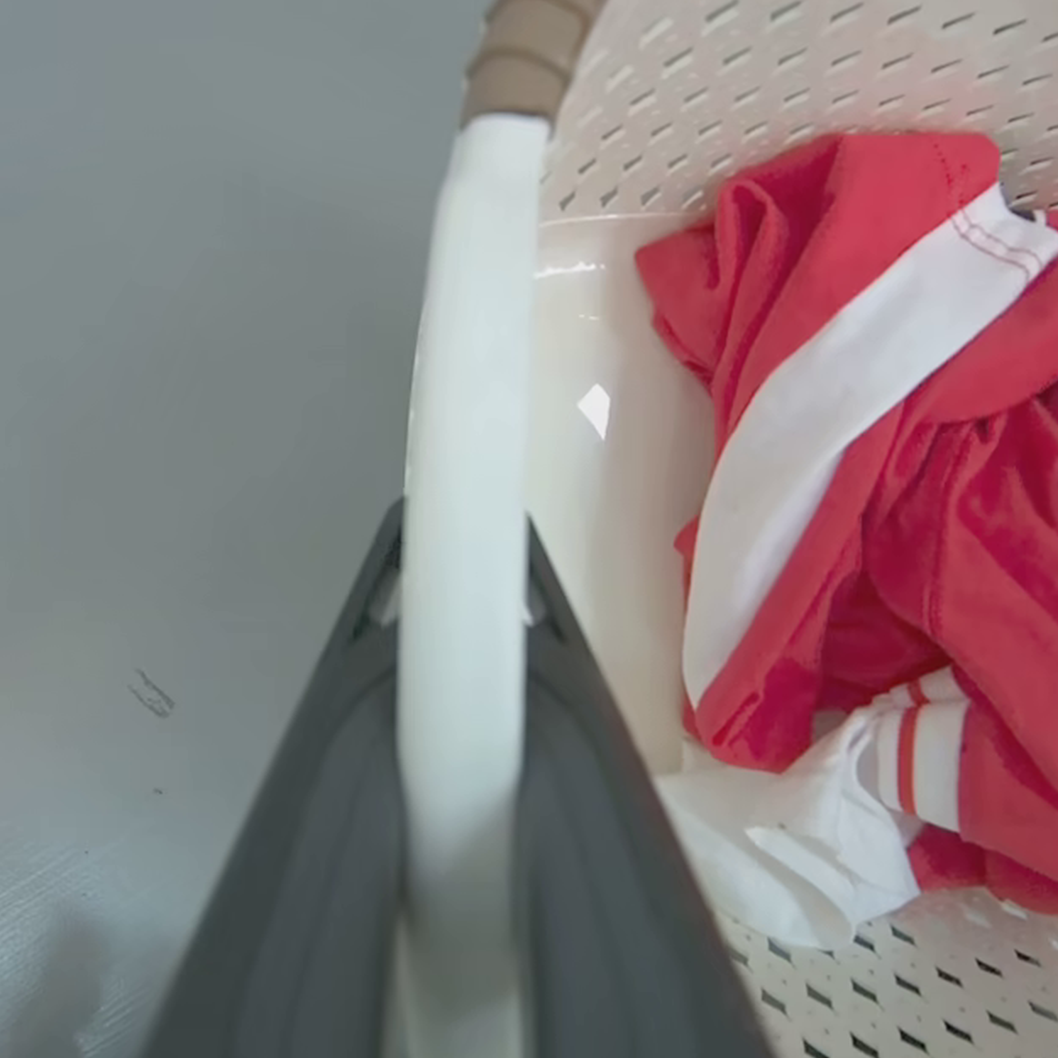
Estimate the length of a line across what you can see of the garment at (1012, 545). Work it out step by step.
Actual size ≈ 15.5 cm
Endpoints: (1012, 215), (1012, 899)
Apparent size = 899 - 215 = 684 px
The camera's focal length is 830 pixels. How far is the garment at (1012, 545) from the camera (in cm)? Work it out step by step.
Distance from the camera = focal length · actual size / apparent size = 830 · 15.5 / 684 = 18.8 cm
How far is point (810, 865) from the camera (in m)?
0.18
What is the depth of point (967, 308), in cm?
17.2
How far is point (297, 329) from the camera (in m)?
0.24
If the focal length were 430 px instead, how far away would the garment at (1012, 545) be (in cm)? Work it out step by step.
Distance from the camera = focal length · actual size / apparent size = 430 · 15.5 / 684 = 9.7 cm
